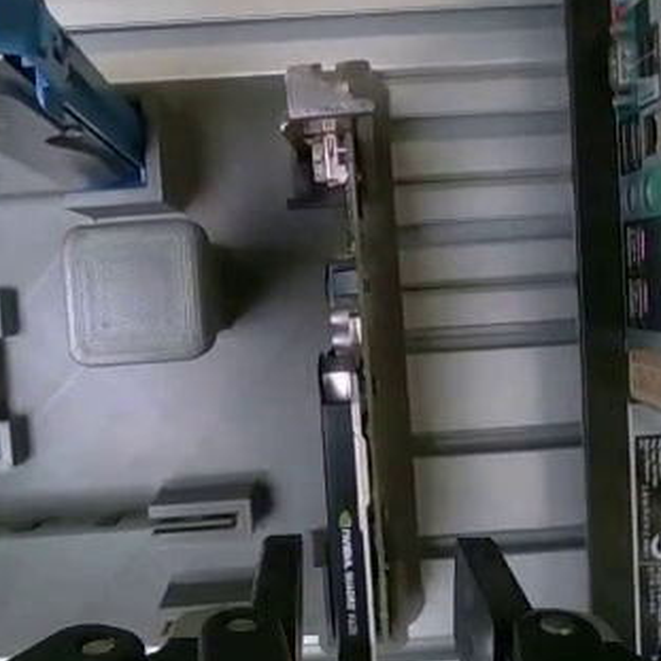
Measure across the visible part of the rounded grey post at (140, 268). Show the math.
True size ≈ 2.9 cm
Edge pixels: (137, 217), (147, 362)
Apparent size = √((147 − 137)² + (362 − 217)²) = 145 px
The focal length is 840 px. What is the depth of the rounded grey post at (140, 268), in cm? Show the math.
Distance = focal length × true size / apparent size = 840 × 2.9 / 145 = 16.8 cm
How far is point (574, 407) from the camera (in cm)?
31.7
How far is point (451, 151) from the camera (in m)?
0.314
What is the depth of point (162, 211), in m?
0.295
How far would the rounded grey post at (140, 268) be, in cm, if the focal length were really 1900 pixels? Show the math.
Distance = focal length × true size / apparent size = 1900 × 2.9 / 145 = 38.0 cm
